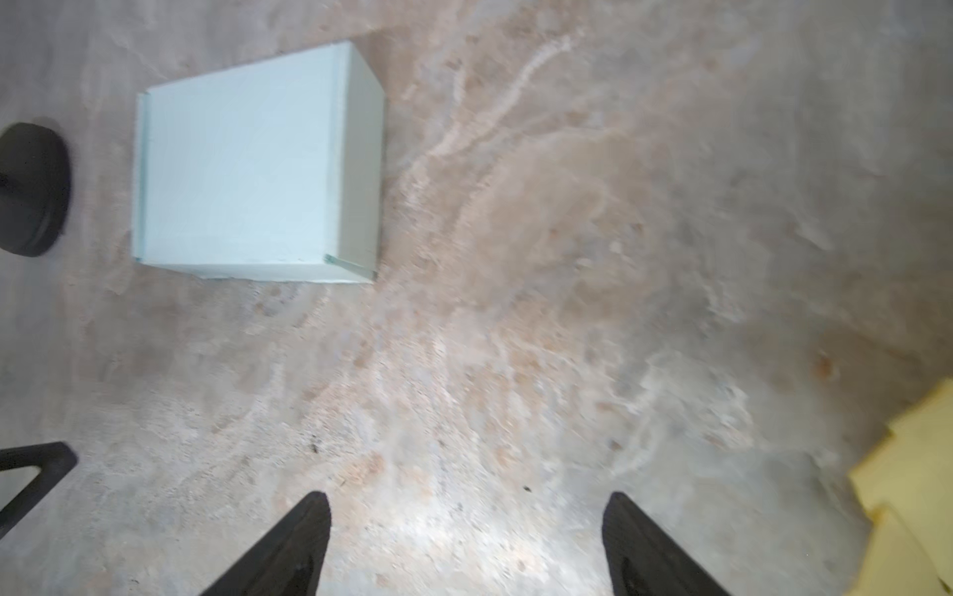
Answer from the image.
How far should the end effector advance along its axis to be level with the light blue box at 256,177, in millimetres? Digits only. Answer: 140
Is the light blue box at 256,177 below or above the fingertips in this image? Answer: Above.
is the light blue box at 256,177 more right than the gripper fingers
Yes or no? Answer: No.
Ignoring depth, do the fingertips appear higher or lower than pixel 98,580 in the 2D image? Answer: Higher.
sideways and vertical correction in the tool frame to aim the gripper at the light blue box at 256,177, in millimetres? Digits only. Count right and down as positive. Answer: -110, -71
